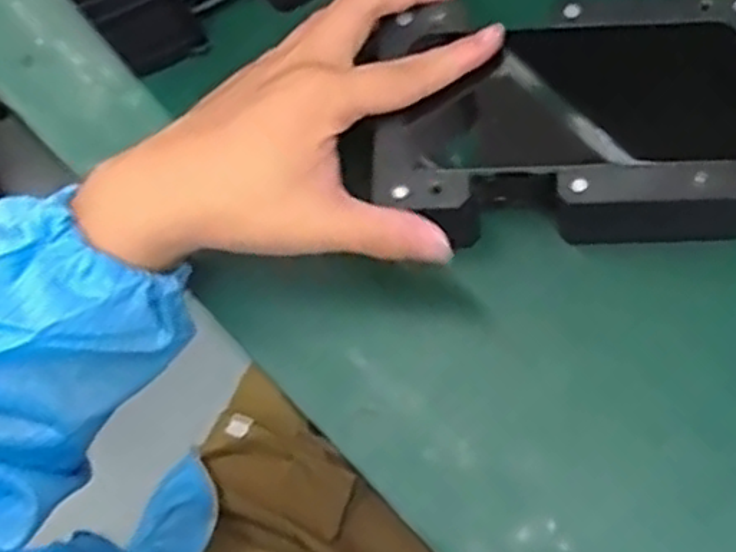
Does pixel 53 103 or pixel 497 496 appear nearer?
pixel 497 496

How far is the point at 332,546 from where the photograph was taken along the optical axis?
0.553m

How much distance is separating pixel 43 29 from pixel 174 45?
98mm

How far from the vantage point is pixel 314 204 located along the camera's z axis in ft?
1.243

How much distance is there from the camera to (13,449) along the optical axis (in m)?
0.405

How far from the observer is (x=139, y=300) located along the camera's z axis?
388 mm

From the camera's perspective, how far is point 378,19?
0.409 m

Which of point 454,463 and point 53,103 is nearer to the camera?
point 454,463

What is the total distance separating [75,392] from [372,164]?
0.167 meters

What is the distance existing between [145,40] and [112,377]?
0.589 ft

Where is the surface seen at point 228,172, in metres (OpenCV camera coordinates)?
(-0.056, -0.043, 0.382)

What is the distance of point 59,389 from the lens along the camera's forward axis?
1.312 feet

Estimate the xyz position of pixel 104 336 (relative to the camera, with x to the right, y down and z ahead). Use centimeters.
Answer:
(-10.8, 2.7, 38.6)

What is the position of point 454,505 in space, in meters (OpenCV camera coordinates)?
(0.040, 0.106, 0.374)

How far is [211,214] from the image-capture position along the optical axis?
0.384 m

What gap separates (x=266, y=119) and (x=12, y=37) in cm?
23.3

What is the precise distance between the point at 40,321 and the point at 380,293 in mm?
145

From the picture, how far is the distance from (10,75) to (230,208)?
0.708ft

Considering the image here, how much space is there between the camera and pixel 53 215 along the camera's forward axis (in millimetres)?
385

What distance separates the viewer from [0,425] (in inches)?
15.71
